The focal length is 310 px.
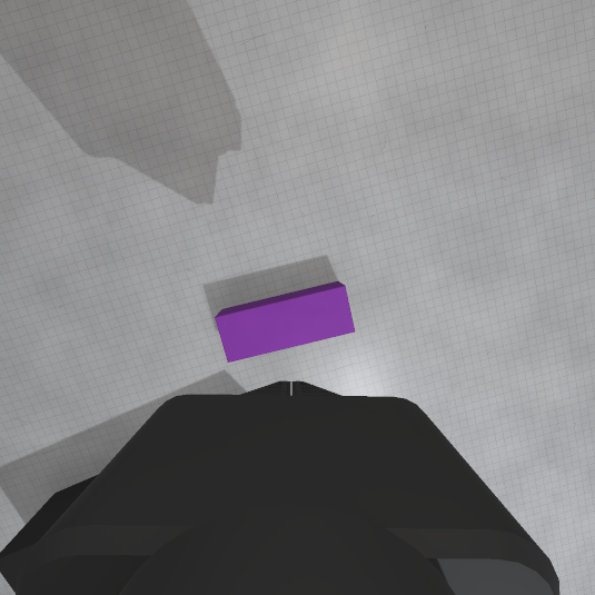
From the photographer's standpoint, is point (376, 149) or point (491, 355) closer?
point (376, 149)

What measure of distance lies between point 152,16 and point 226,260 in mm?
219

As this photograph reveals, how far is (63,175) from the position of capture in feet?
0.933

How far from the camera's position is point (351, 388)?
0.333 meters

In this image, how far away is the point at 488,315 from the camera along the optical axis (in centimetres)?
32.7

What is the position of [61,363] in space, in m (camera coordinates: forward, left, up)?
(0.313, 0.239, -0.067)

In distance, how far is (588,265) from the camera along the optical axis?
323 millimetres

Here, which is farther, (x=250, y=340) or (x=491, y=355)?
(x=491, y=355)

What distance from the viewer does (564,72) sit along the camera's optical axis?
0.956ft

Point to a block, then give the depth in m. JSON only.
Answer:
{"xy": [285, 320], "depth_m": 0.279}

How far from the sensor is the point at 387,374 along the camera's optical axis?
0.332 m

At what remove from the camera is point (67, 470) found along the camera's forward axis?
333 millimetres

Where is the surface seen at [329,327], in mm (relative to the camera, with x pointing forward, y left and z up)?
(282, -29, -27)

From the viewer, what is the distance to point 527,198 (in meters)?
0.309

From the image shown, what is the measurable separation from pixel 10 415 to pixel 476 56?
1.885ft

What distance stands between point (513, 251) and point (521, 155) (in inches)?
3.63

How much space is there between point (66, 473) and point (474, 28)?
596mm
